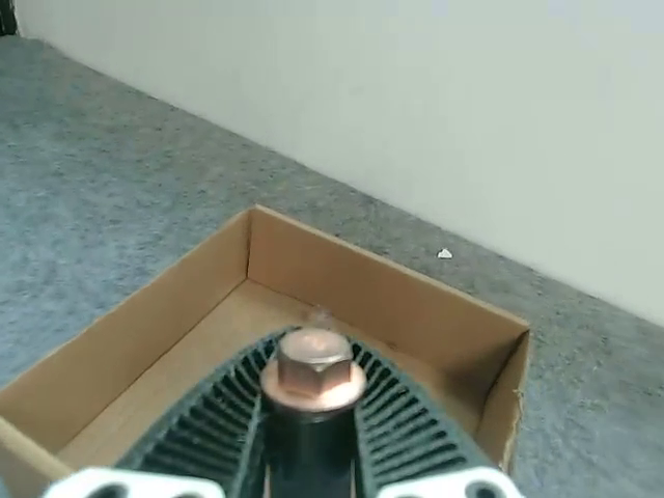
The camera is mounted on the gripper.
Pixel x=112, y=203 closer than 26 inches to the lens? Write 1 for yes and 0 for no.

1

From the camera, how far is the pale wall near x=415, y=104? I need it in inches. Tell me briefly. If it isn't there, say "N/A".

I'd say 12.8 inches.

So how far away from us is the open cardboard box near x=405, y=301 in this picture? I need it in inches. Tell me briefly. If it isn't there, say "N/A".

Around 9.0 inches.

